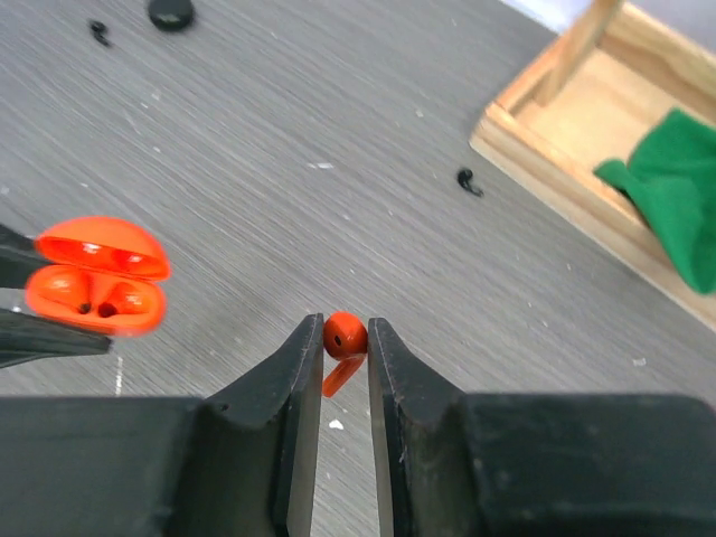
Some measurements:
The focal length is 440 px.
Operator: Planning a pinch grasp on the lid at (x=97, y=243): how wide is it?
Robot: about 2.1 cm
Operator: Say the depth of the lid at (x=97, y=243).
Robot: about 16.4 cm
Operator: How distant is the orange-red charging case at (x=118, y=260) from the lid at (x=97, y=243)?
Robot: about 0.9 cm
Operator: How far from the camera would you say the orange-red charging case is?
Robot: about 16.9 cm
